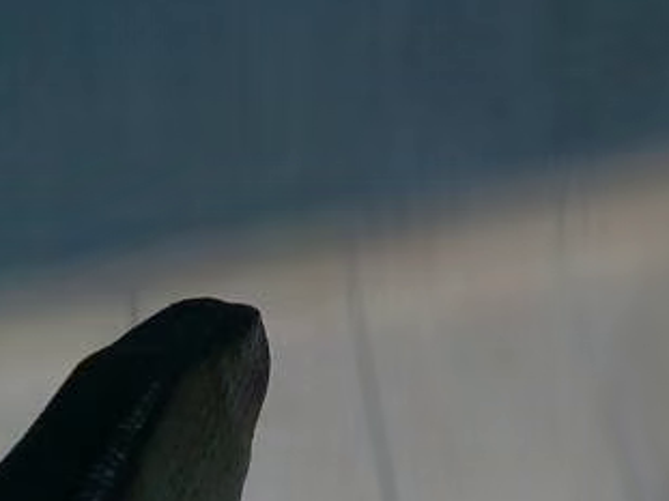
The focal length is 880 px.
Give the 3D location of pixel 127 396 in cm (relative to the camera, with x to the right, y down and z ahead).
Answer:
(-1.7, 1.2, 7.6)

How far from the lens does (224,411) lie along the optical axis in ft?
0.297

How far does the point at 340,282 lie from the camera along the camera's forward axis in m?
0.786

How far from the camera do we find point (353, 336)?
78.7 cm

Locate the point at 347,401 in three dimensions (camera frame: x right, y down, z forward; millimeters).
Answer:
(12, 130, 765)

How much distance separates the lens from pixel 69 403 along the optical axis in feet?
0.250

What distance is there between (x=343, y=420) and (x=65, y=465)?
70.2cm

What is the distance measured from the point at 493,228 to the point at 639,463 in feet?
0.773

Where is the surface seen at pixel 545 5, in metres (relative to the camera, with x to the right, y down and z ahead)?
(0.114, -0.134, 0.466)

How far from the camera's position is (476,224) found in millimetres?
750

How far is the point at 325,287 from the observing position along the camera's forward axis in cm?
78.7

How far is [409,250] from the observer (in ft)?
2.509

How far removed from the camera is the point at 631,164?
2.334ft

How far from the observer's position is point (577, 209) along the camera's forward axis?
0.765 m
